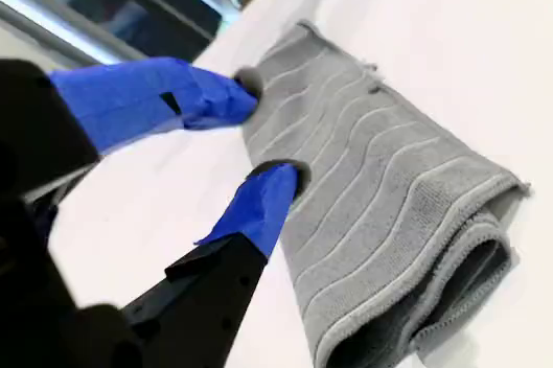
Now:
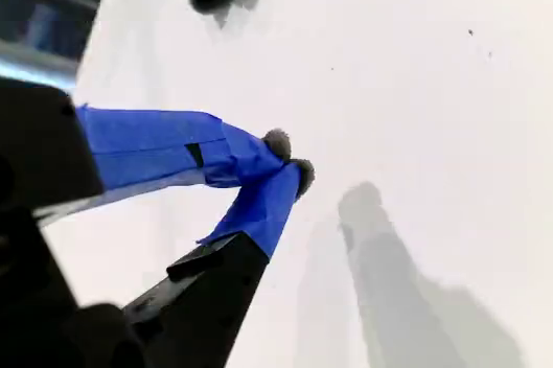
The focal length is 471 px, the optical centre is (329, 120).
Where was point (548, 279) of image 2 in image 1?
out of view
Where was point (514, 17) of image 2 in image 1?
out of view
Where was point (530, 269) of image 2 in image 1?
out of view
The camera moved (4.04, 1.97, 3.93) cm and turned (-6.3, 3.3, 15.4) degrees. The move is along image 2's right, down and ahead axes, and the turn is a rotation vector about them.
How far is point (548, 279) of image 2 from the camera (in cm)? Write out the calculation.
In image 1: out of view, so can't triangulate
Estimated depth ≈ 10.2 cm
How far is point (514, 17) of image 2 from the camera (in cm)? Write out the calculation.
In image 1: out of view, so can't triangulate
Estimated depth ≈ 12.2 cm
